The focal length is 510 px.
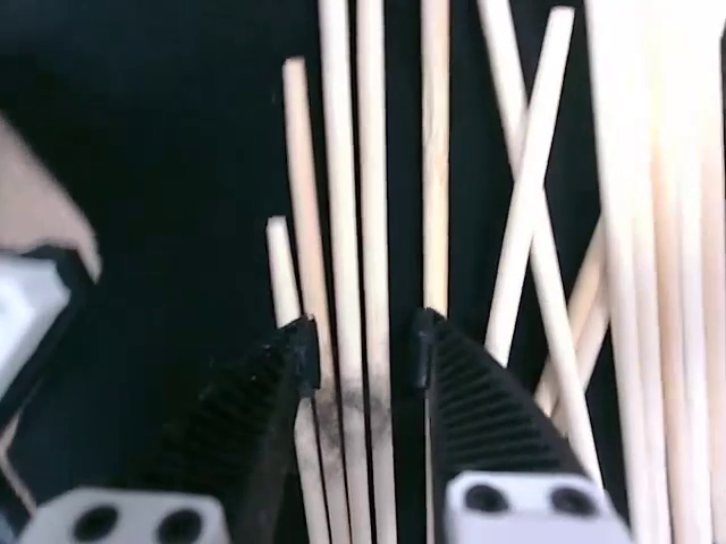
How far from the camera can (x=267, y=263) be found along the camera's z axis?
0.13 metres

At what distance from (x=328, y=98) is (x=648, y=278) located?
0.09 m

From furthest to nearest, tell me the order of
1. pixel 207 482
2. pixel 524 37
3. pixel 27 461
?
pixel 27 461
pixel 524 37
pixel 207 482

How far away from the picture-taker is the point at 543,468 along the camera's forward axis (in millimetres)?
83

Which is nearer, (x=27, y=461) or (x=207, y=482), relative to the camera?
(x=207, y=482)

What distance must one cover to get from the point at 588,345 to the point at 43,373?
0.14m

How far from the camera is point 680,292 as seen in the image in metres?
0.13

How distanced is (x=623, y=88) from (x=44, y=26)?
128 millimetres

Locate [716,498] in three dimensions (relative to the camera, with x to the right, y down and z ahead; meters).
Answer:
(0.100, 0.065, 0.141)

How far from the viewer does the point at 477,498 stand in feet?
0.25

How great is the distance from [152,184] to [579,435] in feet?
0.40

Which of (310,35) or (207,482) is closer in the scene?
(207,482)

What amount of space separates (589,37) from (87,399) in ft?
0.49

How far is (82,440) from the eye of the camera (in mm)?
139

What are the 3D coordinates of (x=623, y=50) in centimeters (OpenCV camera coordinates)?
(5.8, -4.7, 11.2)

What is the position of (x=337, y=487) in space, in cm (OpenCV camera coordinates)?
(-0.5, 6.1, 14.2)

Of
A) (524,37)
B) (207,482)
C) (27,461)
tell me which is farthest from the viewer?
(27,461)

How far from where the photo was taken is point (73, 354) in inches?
5.22

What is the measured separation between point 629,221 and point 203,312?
4.13 inches

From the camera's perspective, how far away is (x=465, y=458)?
0.09 m

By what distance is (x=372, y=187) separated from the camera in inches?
4.77

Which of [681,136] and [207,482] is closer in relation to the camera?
[207,482]

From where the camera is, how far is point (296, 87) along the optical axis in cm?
11.6
